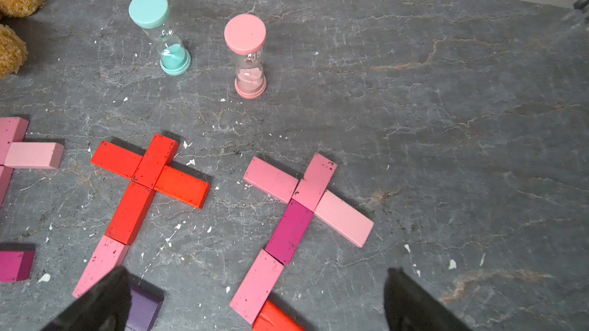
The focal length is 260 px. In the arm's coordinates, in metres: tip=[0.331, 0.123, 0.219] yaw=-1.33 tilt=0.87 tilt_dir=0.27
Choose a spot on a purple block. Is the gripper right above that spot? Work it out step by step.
Purple block: pixel (288, 235)
Where the gripper would land: (266, 260)
Error right in the picture ~ 0.023 m
Error up in the picture ~ 0.024 m
Picture right, in the arm's axes = (cos(yaw), sin(yaw)) = (cos(-1.33), sin(-1.33)) = (0.238, -0.971)
Picture up, in the arm's axes = (-sin(yaw), cos(yaw)) = (0.971, 0.238)
Move = error right * picture right + error up * picture up = 0.023 * (0.238, -0.971) + 0.024 * (0.971, 0.238) = (0.029, -0.017) m
Target = tip + move = (0.331, 0.123) + (0.029, -0.017) = (0.360, 0.106) m
Length of the move = sqrt(0.029**2 + (-0.017)**2) = 0.034 m
Lined up (within 0.02 m)? 0.034 >= 0.02, so no
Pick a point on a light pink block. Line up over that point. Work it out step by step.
Light pink block: pixel (31, 155)
Where the gripper would land: (266, 260)
Error right in the picture ~ -0.294 m
Error up in the picture ~ 0.107 m
Picture right, in the arm's axes = (cos(yaw), sin(yaw)) = (cos(-1.33), sin(-1.33)) = (0.238, -0.971)
Picture up, in the arm's axes = (-sin(yaw), cos(yaw)) = (0.971, 0.238)
Move = error right * picture right + error up * picture up = -0.294 * (0.238, -0.971) + 0.107 * (0.971, 0.238) = (0.034, 0.311) m
Target = tip + move = (0.331, 0.123) + (0.034, 0.311) = (0.365, 0.434) m
Length of the move = sqrt(0.034**2 + 0.311**2) = 0.313 m
Already lined up (within 0.02 m)? 0.313 >= 0.02, so no
